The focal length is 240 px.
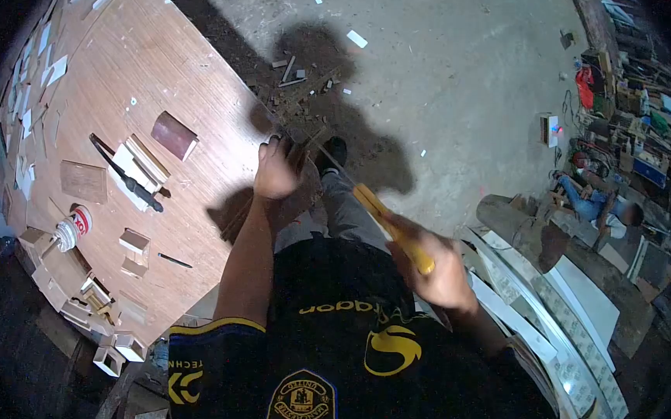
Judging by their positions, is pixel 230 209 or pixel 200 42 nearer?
pixel 200 42

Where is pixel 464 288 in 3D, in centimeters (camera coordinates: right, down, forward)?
(16.4, 9.9, 26.0)

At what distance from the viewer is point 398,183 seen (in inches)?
56.15

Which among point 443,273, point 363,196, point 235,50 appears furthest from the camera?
point 235,50

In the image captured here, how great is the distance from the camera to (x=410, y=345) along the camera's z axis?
0.230 metres

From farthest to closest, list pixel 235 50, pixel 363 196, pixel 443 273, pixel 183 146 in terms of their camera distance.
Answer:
pixel 235 50 → pixel 183 146 → pixel 363 196 → pixel 443 273

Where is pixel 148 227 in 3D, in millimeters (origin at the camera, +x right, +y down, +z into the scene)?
(-467, 40, 461)

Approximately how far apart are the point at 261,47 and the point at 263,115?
82.9 cm

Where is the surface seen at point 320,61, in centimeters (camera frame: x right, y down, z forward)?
(-8.0, -74.5, 103.9)

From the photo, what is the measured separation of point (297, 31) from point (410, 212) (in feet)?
4.245

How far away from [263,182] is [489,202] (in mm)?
1848

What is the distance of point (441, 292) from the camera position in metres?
0.249

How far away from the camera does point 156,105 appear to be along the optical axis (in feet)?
1.185

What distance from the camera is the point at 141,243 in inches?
18.49

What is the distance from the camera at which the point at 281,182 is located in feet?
1.439

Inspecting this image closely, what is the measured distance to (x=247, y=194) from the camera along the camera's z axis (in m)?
0.497

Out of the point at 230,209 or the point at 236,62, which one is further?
the point at 236,62

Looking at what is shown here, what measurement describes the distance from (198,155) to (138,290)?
500 mm

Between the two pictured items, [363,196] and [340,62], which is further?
[340,62]

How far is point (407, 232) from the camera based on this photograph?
26.1 cm

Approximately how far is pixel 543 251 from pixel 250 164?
6.004 feet

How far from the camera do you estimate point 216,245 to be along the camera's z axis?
531 mm

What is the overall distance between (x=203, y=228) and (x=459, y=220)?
1.753m
